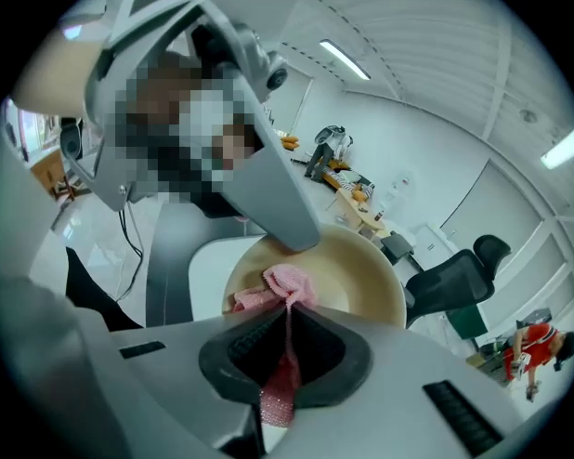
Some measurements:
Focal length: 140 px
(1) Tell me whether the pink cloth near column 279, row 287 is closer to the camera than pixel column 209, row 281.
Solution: Yep.
